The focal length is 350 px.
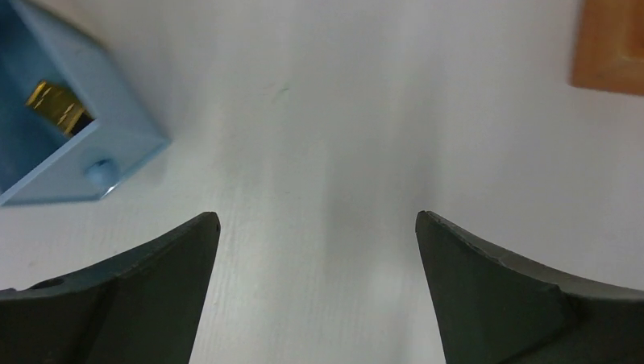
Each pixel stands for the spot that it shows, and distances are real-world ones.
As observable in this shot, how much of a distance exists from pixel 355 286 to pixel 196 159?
14.4 cm

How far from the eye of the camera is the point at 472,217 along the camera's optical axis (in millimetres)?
229

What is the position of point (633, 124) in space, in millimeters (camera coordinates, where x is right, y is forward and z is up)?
(198, 221, 37)

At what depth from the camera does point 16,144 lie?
214 mm

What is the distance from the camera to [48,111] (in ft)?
0.750

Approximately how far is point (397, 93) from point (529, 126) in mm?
88

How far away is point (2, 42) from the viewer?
0.784 feet

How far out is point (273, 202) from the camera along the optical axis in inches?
9.59

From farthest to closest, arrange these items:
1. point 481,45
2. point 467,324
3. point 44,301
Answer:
point 481,45 → point 467,324 → point 44,301

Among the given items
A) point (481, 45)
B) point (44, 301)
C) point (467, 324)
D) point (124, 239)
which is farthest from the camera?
point (124, 239)

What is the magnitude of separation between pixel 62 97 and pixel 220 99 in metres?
0.102

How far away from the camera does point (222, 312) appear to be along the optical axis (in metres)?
0.245

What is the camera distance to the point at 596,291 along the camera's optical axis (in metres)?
0.066

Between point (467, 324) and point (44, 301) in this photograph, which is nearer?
point (44, 301)

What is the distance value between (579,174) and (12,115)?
369 mm

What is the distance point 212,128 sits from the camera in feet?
0.822

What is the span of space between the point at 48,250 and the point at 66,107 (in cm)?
11.3

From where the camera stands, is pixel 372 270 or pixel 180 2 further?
pixel 180 2

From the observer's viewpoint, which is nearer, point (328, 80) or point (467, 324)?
point (467, 324)

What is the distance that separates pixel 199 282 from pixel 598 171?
245mm

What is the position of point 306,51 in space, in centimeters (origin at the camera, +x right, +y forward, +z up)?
(-1.1, 24.5, 9.3)

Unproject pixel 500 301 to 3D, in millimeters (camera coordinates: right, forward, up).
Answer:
(42, 81, -28)

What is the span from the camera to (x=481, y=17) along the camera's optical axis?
0.765 feet
